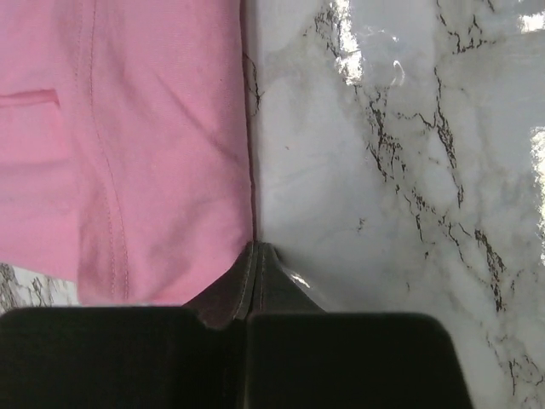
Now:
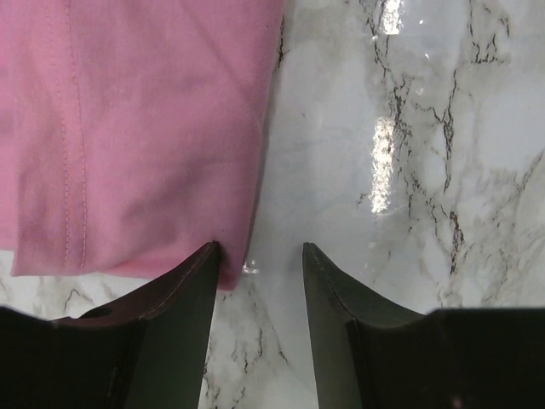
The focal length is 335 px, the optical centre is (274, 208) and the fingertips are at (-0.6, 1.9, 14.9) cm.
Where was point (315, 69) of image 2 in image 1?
[289, 103]
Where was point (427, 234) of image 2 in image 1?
[450, 261]
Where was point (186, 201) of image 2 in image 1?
[191, 239]
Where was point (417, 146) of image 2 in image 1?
[411, 159]
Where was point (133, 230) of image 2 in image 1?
[157, 267]
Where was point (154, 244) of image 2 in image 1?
[176, 279]
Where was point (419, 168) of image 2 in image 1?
[419, 183]
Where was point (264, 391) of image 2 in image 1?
out of view
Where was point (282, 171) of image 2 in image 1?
[278, 205]
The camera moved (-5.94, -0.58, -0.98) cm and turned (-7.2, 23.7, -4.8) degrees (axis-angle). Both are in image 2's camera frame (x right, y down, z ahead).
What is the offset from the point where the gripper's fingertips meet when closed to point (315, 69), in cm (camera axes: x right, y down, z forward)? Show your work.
Match in image 1: (289, 103)
Lens distortion: small
Without the rotation = (289, 103) rotated by (7.2, -23.7, 4.8) degrees = (154, 41)
Shift in x = 154 - 315 = -161 px
Pixels from centre = 154 - 274 = -120 px
Depth = (focal length * move right - pixels from centre * move ahead) / shift = (335 * (-5.94) - (-120) * (-0.98)) / (-161) = (-1989.9 - 117.6) / (-161) = -2107.5 / (-161) = 13.1 cm
Right of the camera = (x - centre x) * depth / focal length = (315 - 274) * 13.1 / 335 = 1.6 cm
Down from the camera = (y - centre y) * depth / focal length = (69 - 208) * 13.1 / 335 = -5.4 cm
From the fingertips = (right, down, depth) - fingertips = (1.6, -5.4, 13.1) - (-0.6, 1.9, 14.9) = (2.2, -7.3, -1.8) cm
Between the fingers? no
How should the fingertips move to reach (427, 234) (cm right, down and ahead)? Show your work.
Match in image 1: (450, 261)
Lens distortion: small
Without the rotation = (450, 261) rotated by (7.2, -23.7, 4.8) degrees = (294, 222)
Shift in x = 294 - 427 = -133 px
Pixels from centre = 294 - 274 = 20 px
Depth = (focal length * move right - pixels from centre * move ahead) / shift = (335 * (-5.94) - 20 * (-0.98)) / (-133) = (-1989.9 - (-19.6)) / (-133) = -1970.3 / (-133) = 14.8 cm
Right of the camera = (x - centre x) * depth / focal length = (427 - 274) * 14.8 / 335 = 6.8 cm
Down from the camera = (y - centre y) * depth / focal length = (234 - 208) * 14.8 / 335 = 1.1 cm
From the fingertips = (right, down, depth) - fingertips = (6.8, 1.1, 14.8) - (-0.6, 1.9, 14.9) = (7.4, -0.8, -0.1) cm
Between the fingers? no
